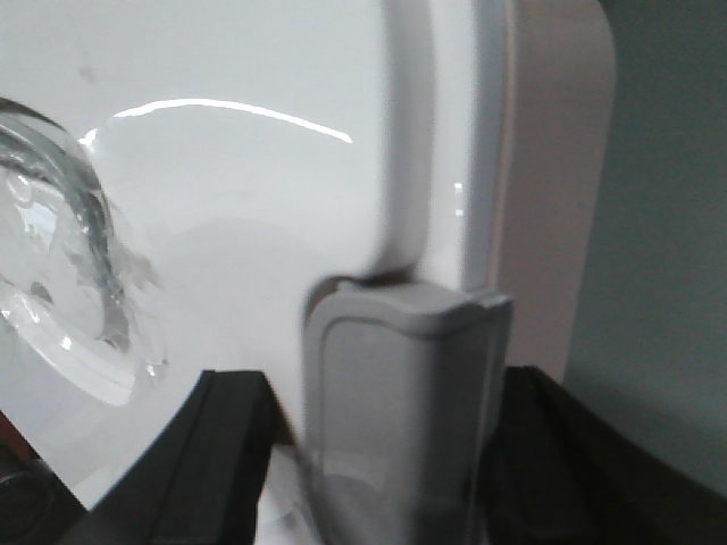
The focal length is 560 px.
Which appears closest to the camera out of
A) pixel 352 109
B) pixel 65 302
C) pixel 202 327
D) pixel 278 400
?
pixel 352 109

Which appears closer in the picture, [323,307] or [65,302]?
[323,307]

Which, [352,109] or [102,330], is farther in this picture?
[102,330]

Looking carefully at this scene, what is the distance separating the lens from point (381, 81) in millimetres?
80

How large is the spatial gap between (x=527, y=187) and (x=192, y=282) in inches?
3.01

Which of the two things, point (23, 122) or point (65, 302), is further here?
point (65, 302)

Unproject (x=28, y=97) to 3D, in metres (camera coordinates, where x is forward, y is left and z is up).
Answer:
(0.147, 0.086, 0.041)

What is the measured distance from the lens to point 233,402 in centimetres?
9.3

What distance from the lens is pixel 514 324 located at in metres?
0.10

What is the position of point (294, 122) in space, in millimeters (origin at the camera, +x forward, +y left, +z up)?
(92, 11, 22)

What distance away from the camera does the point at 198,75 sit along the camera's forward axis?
0.337ft

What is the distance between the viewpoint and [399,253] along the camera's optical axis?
3.47 inches

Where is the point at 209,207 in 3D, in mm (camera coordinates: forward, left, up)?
(113, 31, 9)

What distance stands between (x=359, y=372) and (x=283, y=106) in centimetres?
4.5

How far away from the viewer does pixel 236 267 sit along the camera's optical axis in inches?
4.46

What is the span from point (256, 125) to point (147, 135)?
0.115 ft

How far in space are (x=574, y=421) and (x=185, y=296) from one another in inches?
3.45

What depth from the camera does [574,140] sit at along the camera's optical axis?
0.09m

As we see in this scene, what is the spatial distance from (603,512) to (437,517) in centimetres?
3.0

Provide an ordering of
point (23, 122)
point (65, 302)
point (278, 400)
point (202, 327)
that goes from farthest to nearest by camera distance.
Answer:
point (65, 302), point (23, 122), point (202, 327), point (278, 400)

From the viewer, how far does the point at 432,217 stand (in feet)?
0.29

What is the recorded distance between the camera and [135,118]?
12.0 centimetres

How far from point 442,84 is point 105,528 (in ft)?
0.24
